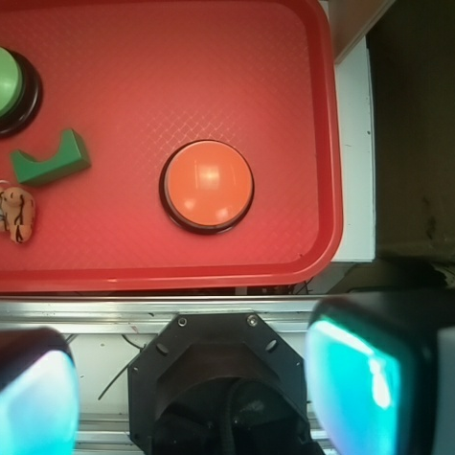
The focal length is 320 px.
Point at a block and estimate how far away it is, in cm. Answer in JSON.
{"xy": [71, 158], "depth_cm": 26.0}
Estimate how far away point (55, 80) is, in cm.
29.1
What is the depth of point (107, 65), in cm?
29.2
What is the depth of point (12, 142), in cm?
28.8
